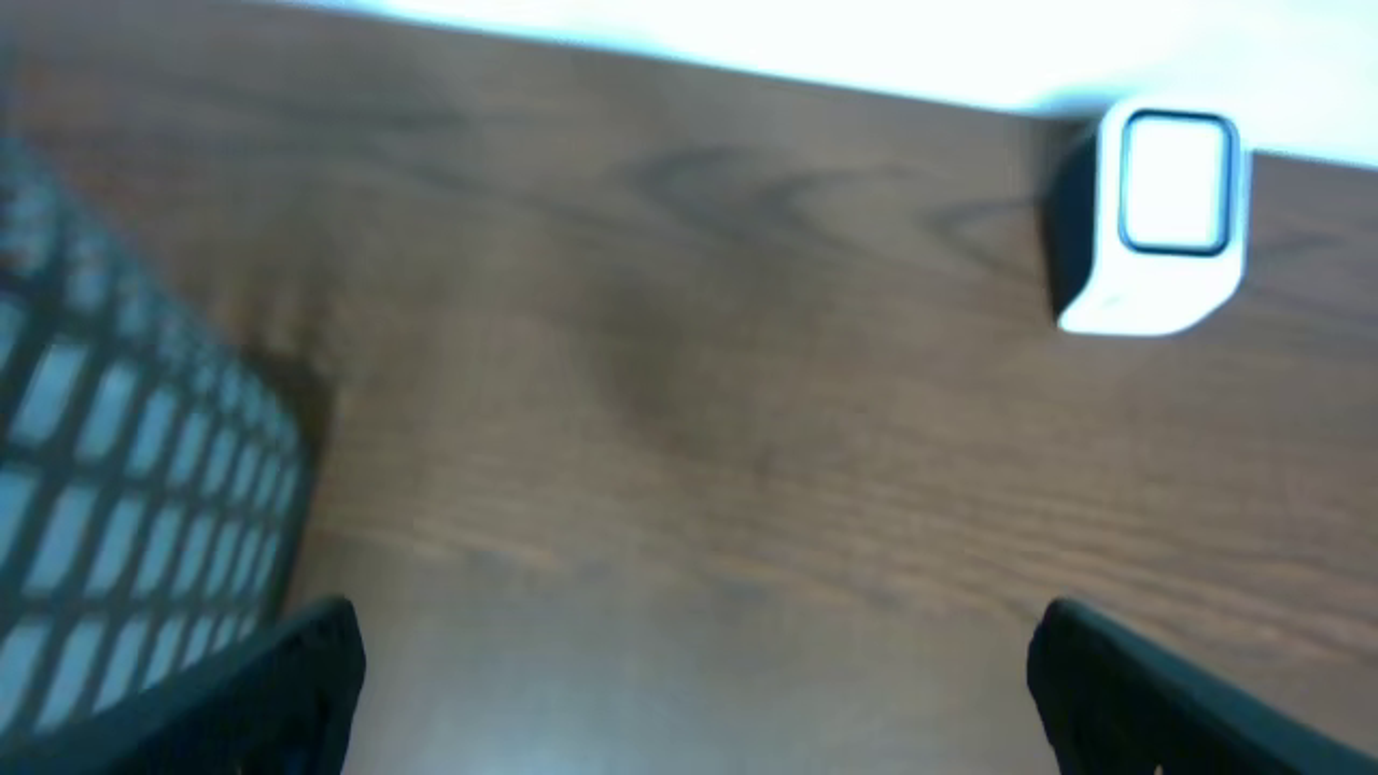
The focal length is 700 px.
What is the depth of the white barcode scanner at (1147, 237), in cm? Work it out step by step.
Real size ~ 14.2 cm
Opposite edges: (1147, 97), (1147, 334)
Apparent size = 334 - 97 = 237 px
Distance from the camera = focal length * real size / apparent size = 700 * 14.2 / 237 = 41.9 cm
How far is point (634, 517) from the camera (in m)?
0.392
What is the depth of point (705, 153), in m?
0.469
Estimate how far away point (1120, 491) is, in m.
0.419
